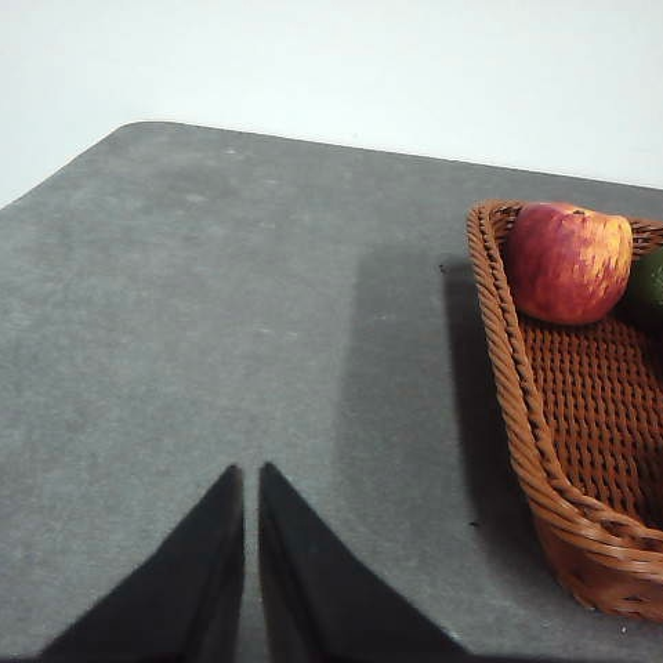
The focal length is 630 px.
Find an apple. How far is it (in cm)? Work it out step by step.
Pixel: (568, 252)
Edge pixels: (551, 322), (580, 207)
Size in the image = √((580 − 551)² + (322 − 207)²) = 119 px
Physical size ≈ 6.8 cm
Depth = focal length × physical size / size in the image = 630 × 6.8 / 119 = 36.0 cm
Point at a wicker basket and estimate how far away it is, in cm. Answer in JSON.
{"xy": [590, 415], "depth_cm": 31.8}
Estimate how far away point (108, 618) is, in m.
0.074
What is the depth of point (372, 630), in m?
0.071
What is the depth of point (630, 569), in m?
0.187
